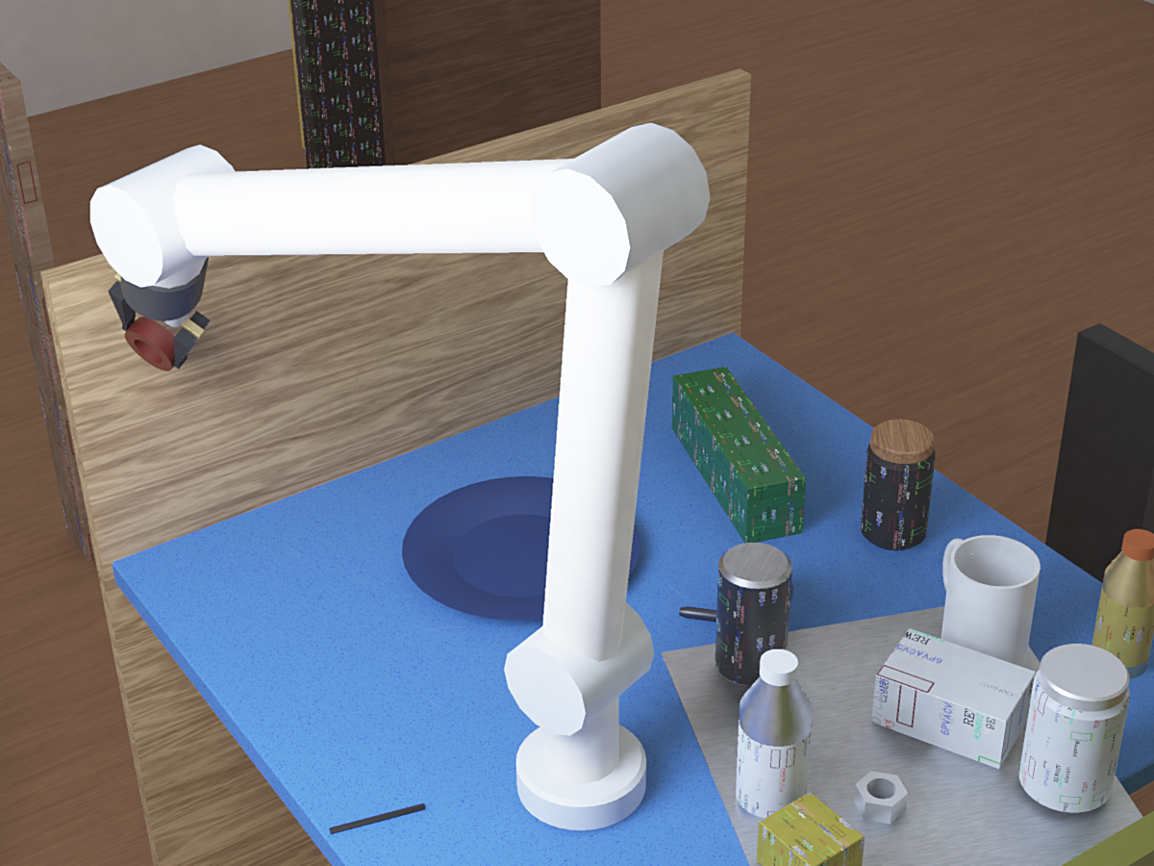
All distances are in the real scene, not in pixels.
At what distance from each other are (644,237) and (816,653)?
2.122ft

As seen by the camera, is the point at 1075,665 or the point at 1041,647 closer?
the point at 1075,665

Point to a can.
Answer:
(751, 609)

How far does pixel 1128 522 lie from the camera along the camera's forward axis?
9.800 ft

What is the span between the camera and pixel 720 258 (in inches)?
87.36

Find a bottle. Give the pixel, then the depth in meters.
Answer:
(772, 740), 1.545 meters

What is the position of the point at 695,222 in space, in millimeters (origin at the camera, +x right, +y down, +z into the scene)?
(82, -146, 1322)

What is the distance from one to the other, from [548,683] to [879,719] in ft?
1.12

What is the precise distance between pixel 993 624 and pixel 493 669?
460mm

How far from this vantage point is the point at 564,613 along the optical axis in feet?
4.93

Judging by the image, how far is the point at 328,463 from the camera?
2.03 metres

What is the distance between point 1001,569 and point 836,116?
3.08 metres

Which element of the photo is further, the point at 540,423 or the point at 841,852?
the point at 540,423

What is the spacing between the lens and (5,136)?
2.81 metres

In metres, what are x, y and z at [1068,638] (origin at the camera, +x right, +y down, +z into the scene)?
(0.466, 0.195, 1.808)

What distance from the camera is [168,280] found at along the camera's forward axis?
1.56 meters

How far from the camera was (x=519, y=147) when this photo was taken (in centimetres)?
197.7

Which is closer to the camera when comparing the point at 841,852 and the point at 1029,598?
the point at 841,852

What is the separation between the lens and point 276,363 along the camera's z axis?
192.8 centimetres
